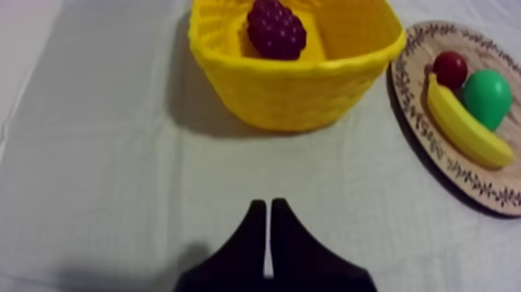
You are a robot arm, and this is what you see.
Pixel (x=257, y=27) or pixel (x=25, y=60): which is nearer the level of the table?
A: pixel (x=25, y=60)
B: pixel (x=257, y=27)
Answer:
A
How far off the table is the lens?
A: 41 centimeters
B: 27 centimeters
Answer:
B
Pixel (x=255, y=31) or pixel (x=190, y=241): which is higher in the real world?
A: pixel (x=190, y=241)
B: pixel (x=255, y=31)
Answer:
B
